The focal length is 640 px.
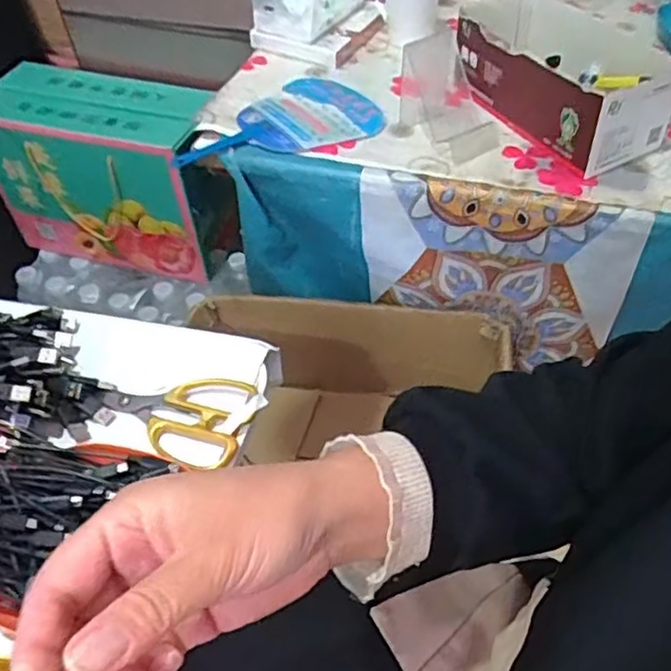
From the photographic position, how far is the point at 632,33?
89.8 cm

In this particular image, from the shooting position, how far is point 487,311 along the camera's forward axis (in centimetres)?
82.3

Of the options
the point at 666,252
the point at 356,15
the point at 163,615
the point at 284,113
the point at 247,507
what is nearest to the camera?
the point at 163,615

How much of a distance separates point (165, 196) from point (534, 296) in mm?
534

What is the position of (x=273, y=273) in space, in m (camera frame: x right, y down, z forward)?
(-0.079, -0.082, 0.894)

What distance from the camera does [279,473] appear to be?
0.913ft

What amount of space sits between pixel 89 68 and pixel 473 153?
659mm

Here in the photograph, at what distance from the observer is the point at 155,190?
95.6cm

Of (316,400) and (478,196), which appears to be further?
(316,400)

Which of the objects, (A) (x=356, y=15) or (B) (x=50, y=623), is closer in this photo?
(B) (x=50, y=623)

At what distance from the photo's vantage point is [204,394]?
21.76 inches

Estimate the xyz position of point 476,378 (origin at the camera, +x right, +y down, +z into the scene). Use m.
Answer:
(0.209, 0.064, 0.923)

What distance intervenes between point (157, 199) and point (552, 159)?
55.4cm

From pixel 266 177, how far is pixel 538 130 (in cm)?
31.5

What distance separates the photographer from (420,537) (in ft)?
1.026

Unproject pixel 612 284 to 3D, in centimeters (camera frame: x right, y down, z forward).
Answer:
(33.2, -6.1, 74.2)

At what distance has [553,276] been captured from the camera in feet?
2.483

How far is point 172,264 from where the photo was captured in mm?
1063

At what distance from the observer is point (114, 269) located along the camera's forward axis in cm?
111.4

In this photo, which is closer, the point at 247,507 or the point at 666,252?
the point at 247,507

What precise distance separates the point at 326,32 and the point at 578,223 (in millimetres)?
441

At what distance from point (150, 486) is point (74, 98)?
34.80 inches

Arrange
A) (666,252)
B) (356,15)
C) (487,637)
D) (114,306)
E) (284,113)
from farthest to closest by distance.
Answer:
(114,306) > (356,15) > (284,113) > (666,252) > (487,637)
